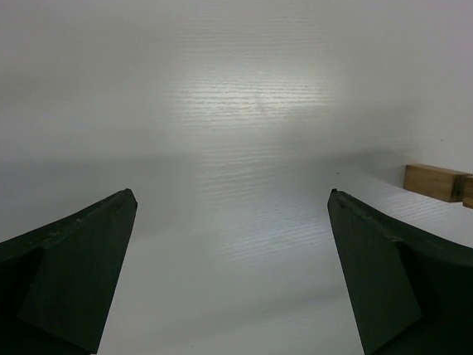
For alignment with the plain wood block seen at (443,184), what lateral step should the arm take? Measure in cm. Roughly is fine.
Right by 21 centimetres.
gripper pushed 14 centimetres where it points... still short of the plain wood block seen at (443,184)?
No.
